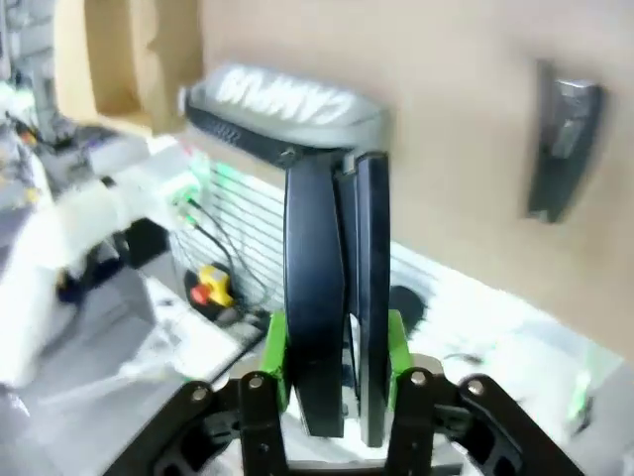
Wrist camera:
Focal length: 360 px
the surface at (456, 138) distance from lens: 28 centimetres.
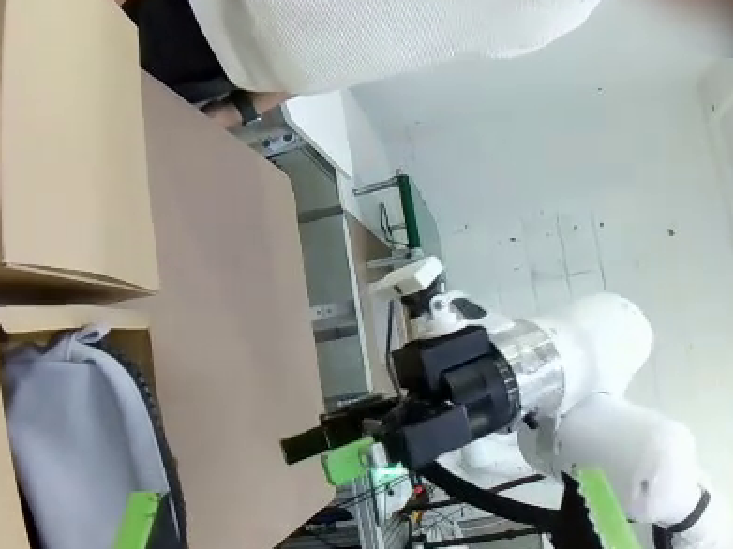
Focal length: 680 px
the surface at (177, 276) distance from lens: 75 centimetres.
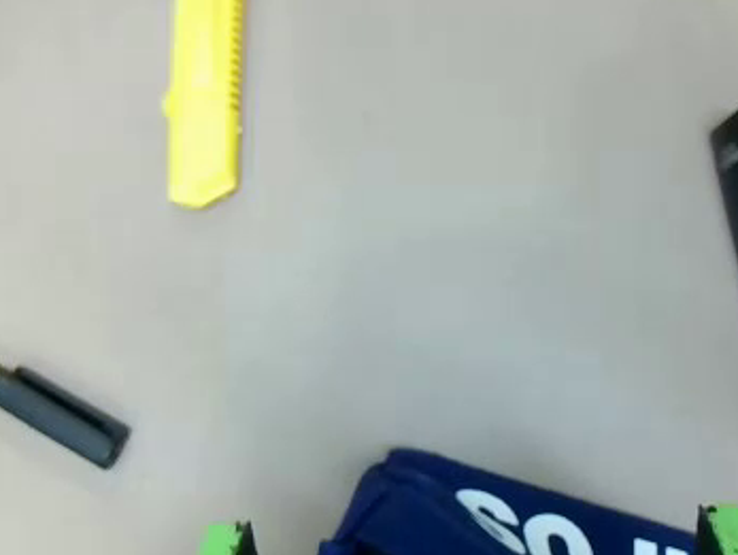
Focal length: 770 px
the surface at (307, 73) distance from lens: 26 centimetres.
